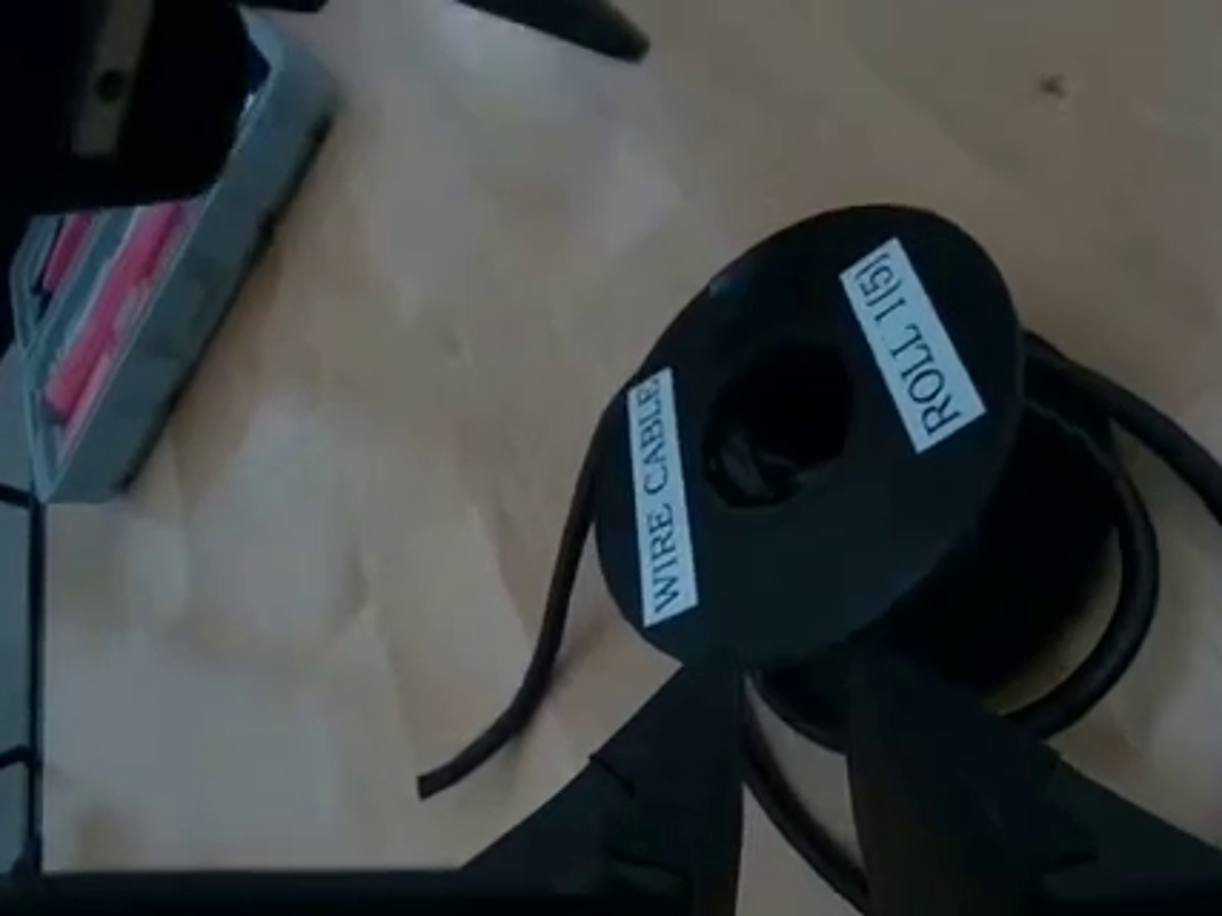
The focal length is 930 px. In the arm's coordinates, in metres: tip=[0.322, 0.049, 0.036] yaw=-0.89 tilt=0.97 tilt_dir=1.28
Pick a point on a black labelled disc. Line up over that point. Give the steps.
Black labelled disc: at (988, 611)
Going straight down, the gripper lands at: (817, 681)
Offset right in the image ≈ 0.012 m
Offset up in the image ≈ 0.012 m
Image right, in the arm's axes = (cos(yaw), sin(yaw)) = (cos(-0.89), sin(-0.89)) = (0.629, -0.777)
Image up, in the arm's axes = (-sin(yaw), cos(yaw)) = (0.777, 0.629)
Move = offset right × image right + offset up × image up = 0.012 × (0.629, -0.777) + 0.012 × (0.777, 0.629) = (0.017, -0.002) m
New position = tip + move = (0.322, 0.049) + (0.017, -0.002) = (0.339, 0.047) m
Length of the move = √(0.017² + (-0.002)²) = 0.017 m
Lined up to begin with (within 0.02 m)? 0.017 < 0.02, so yes
